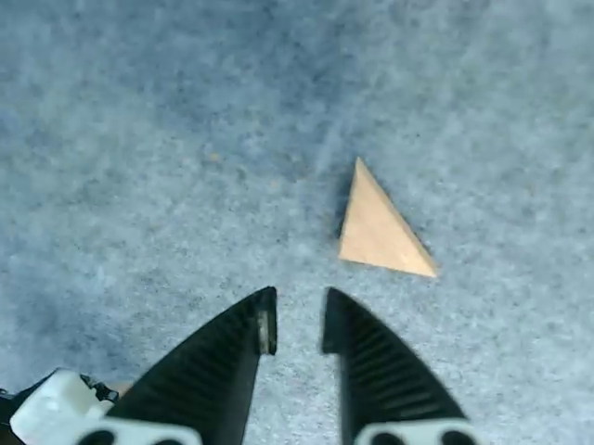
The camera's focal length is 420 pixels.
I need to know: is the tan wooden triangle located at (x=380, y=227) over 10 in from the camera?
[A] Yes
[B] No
B
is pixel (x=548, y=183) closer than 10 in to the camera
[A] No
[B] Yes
B
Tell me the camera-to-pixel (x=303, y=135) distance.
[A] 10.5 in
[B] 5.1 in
B
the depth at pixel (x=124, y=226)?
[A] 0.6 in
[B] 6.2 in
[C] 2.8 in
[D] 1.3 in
B
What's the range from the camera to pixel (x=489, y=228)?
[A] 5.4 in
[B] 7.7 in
A
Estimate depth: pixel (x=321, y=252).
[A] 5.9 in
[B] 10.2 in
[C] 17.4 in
A
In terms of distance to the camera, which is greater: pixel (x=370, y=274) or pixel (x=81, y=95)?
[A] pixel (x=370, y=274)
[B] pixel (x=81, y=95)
A
